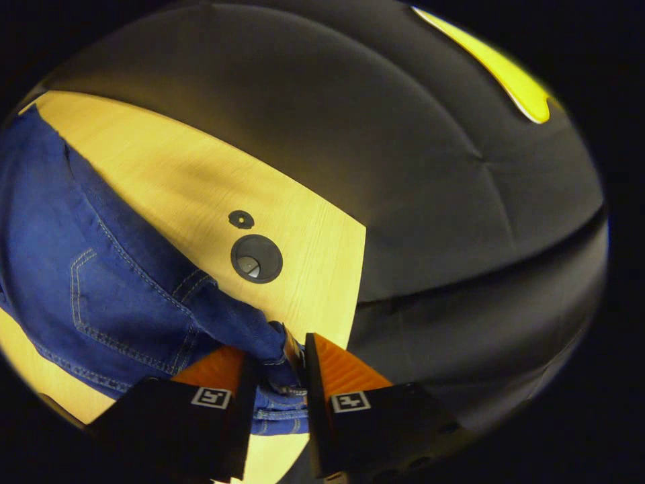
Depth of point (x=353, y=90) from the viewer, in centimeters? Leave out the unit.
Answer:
15.0
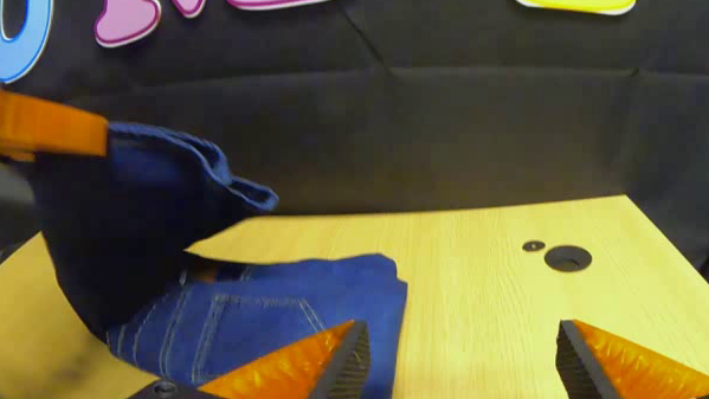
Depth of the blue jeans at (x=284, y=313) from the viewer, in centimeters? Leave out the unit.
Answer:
35.9
